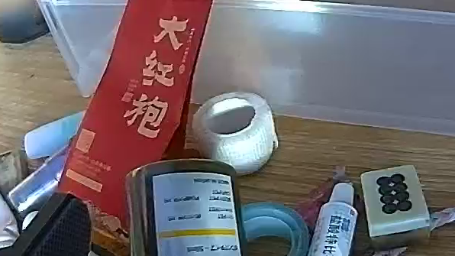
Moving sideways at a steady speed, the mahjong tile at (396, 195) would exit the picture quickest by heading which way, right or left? right
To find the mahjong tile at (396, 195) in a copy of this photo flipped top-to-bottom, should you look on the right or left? right
